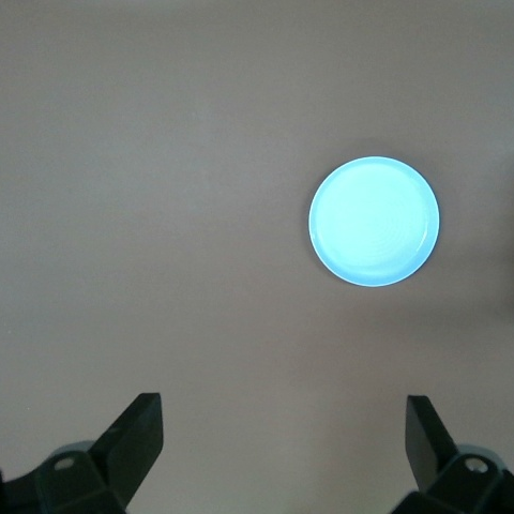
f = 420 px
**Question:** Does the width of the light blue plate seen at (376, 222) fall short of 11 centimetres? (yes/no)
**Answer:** No.

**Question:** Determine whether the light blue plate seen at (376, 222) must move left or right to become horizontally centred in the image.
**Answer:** Left.

